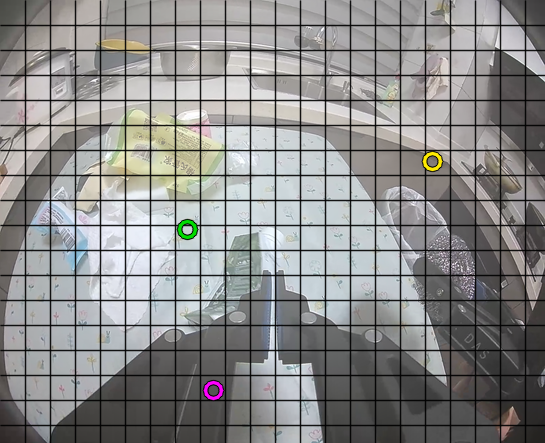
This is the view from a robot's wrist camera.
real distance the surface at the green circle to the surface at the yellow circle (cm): 103
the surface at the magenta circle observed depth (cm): 4
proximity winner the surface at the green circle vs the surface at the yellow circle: surface at the green circle
